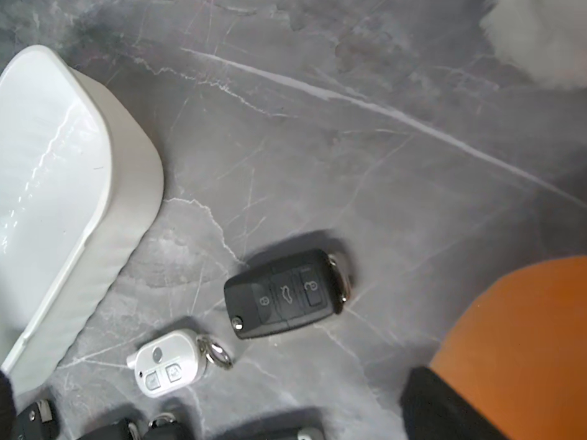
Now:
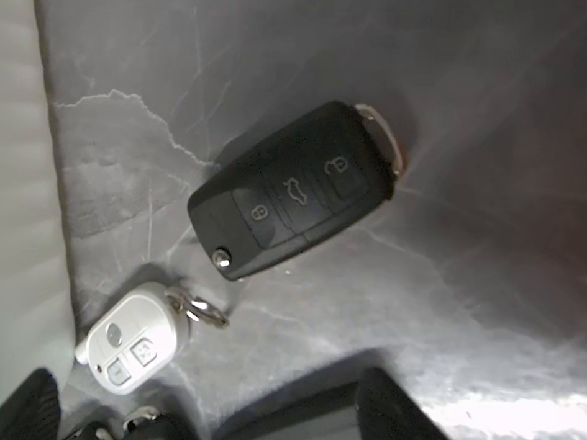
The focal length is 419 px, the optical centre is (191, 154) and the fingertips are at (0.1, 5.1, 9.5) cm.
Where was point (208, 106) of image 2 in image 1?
[249, 228]
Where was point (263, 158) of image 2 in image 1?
[272, 270]
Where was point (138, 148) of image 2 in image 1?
[202, 240]
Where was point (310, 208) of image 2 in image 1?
[293, 306]
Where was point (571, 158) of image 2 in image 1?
[438, 318]
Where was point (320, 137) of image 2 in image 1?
[306, 267]
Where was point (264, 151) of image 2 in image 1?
[274, 266]
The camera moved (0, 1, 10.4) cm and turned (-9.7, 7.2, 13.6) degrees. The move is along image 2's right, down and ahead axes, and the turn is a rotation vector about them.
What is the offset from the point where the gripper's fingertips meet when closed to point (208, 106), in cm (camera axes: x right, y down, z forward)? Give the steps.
In image 1: (249, 228)
Lens distortion: small, but non-square pixels can throw off triangulation
Depth: about 15.4 cm
Right of the camera = (x - centre x) * depth / focal length = (208 - 191) * 15.4 / 419 = 0.6 cm
Down from the camera = (y - centre y) * depth / focal length = (106 - 154) * 15.4 / 419 = -1.8 cm
From the fingertips = (right, down, depth) - fingertips = (0.6, -1.8, 15.4) - (0.1, 5.1, 9.5) = (0.5, -6.9, 5.9) cm
Between the fingers? no
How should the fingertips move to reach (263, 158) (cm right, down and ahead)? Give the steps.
In image 1: (272, 270)
Lens distortion: small, but non-square pixels can throw off triangulation
Depth: about 12.8 cm
Right of the camera = (x - centre x) * depth / focal length = (263 - 191) * 12.8 / 419 = 2.2 cm
Down from the camera = (y - centre y) * depth / focal length = (158 - 154) * 12.8 / 419 = 0.1 cm
From the fingertips = (right, down, depth) - fingertips = (2.2, 0.1, 12.8) - (0.1, 5.1, 9.5) = (2.1, -5.0, 3.3) cm
Between the fingers? no
